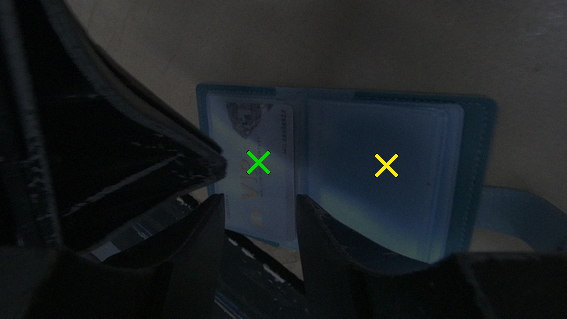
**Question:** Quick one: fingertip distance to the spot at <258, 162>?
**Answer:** 42 mm.

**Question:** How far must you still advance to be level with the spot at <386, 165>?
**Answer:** 14 mm.

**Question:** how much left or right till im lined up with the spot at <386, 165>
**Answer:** Right by 60 mm.

